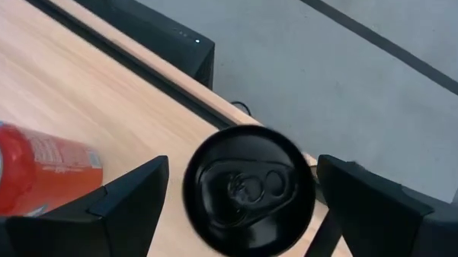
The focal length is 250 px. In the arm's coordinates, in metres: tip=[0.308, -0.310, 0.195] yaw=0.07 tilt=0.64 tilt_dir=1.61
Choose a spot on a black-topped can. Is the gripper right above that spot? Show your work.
Black-topped can: at (248, 188)
Where the gripper would land: (245, 164)
Error right in the image ≈ 0.001 m
Error up in the image ≈ -0.011 m
Image right, in the arm's axes = (cos(yaw), sin(yaw)) = (cos(0.07), sin(0.07)) = (0.998, 0.070)
Image up, in the arm's axes = (-sin(yaw), cos(yaw)) = (-0.070, 0.998)
Move = error right × image right + error up × image up = 0.001 × (0.998, 0.070) + (-0.011) × (-0.070, 0.998) = (0.002, -0.011) m
Target = tip + move = (0.308, -0.310) + (0.002, -0.011) = (0.310, -0.321) m
Length of the move = √(0.002² + (-0.011)²) = 0.011 m
Lined up (within 0.02 m)? 0.011 < 0.02, so yes
